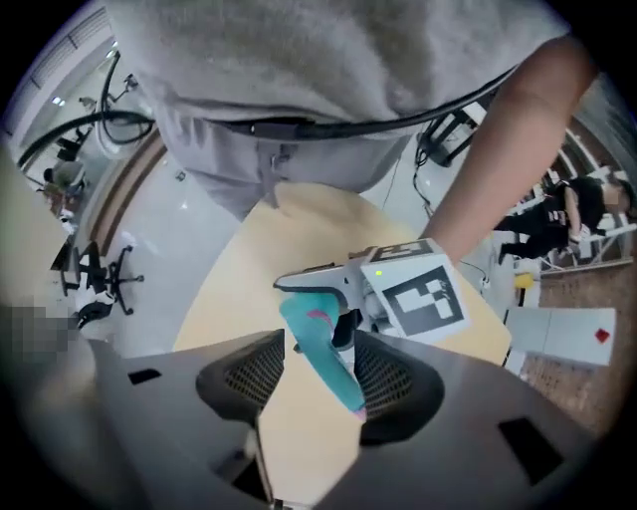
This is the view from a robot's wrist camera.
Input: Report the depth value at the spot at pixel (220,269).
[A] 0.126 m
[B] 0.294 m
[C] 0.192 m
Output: B
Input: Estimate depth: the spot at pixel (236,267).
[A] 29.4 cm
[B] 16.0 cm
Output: A
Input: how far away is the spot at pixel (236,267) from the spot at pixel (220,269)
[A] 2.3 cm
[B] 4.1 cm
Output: B
